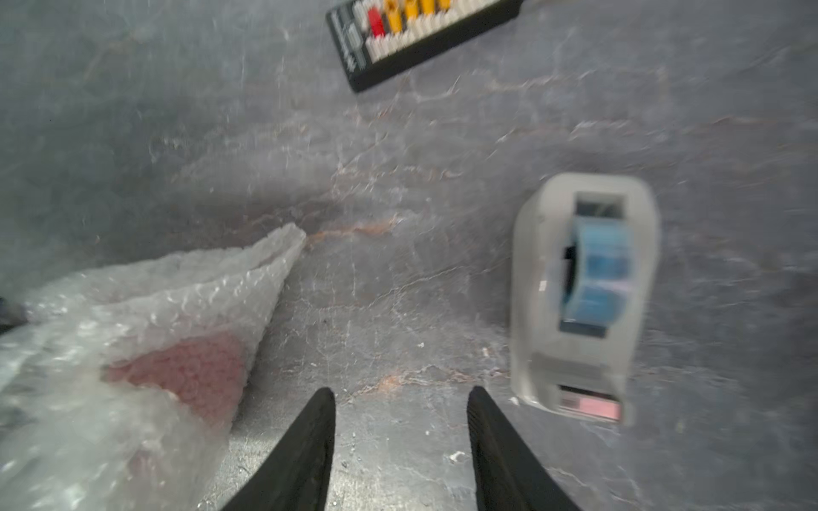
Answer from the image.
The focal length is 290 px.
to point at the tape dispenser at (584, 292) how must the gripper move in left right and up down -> 7.9 cm to the right; 1.6 cm up
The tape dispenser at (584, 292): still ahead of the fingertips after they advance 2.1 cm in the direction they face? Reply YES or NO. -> YES
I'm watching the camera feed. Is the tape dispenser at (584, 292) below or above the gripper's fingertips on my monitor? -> above
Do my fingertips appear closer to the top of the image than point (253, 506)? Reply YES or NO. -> YES
